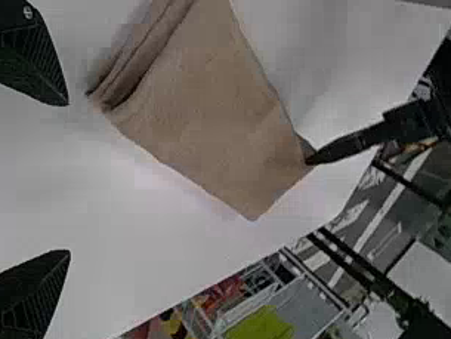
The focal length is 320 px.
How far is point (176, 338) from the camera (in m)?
2.222
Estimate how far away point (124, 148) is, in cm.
36.2
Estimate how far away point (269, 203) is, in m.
0.561
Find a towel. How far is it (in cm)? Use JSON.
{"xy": [184, 94], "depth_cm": 34.9}
